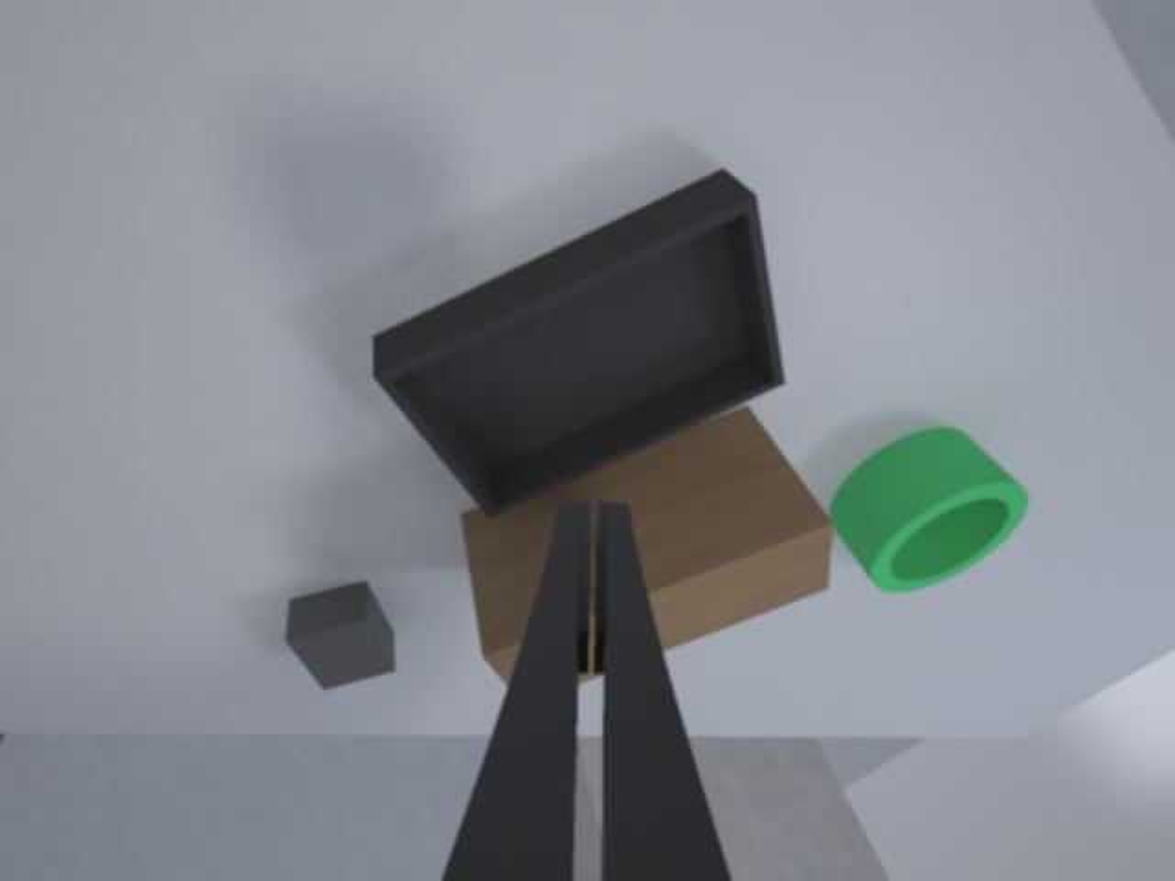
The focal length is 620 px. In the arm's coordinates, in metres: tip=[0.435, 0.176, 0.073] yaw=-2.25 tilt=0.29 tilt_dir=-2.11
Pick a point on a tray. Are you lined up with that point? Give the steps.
Tray: at (592, 345)
Spot straight below the gripper: (491, 237)
Gap right in the image ≈ 0.036 m
Gap up in the image ≈ -0.052 m
Image right, in the arm's axes = (cos(yaw), sin(yaw)) = (cos(-2.25), sin(-2.25)) = (-0.628, -0.778)
Image up, in the arm's axes = (-sin(yaw), cos(yaw)) = (0.778, -0.628)
Move = gap right * image right + gap up * image up = 0.036 * (-0.628, -0.778) + (-0.052) * (0.778, -0.628) = (-0.063, 0.005) m
Goal = tip + move = (0.435, 0.176) + (-0.063, 0.005) = (0.372, 0.181) m
Length of the move = sqrt((-0.063)^2 + 0.005^2) = 0.063 m
Lined up (within 0.02 m)? 0.063 >= 0.02, so no
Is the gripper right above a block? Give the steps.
Block: at (691, 531)
Spot straight below the gripper: (491, 237)
Gap right in the image ≈ 0.067 m
Gap up in the image ≈ -0.118 m
Image right, in the arm's axes = (cos(yaw), sin(yaw)) = (cos(-2.25), sin(-2.25)) = (-0.628, -0.778)
Image up, in the arm's axes = (-sin(yaw), cos(yaw)) = (0.778, -0.628)
Move = gap right * image right + gap up * image up = 0.067 * (-0.628, -0.778) + (-0.118) * (0.778, -0.628) = (-0.134, 0.022) m
Goal = tip + move = (0.435, 0.176) + (-0.134, 0.022) = (0.301, 0.198) m
Length of the move = sqrt((-0.134)^2 + 0.022^2) = 0.136 m
Lined up (within 0.02 m)? 0.136 >= 0.02, so no
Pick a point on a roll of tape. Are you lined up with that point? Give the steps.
Roll of tape: at (918, 494)
Spot straight below the gripper: (491, 237)
Gap right in the image ≈ 0.218 m
Gap up in the image ≈ -0.160 m
Image right, in the arm's axes = (cos(yaw), sin(yaw)) = (cos(-2.25), sin(-2.25)) = (-0.628, -0.778)
Image up, in the arm's axes = (-sin(yaw), cos(yaw)) = (0.778, -0.628)
Move = gap right * image right + gap up * image up = 0.218 * (-0.628, -0.778) + (-0.160) * (0.778, -0.628) = (-0.261, -0.069) m
Goal = tip + move = (0.435, 0.176) + (-0.261, -0.069) = (0.174, 0.107) m
Length of the move = sqrt((-0.261)^2 + (-0.069)^2) = 0.270 m
Lined up (within 0.02 m)? 0.270 >= 0.02, so no
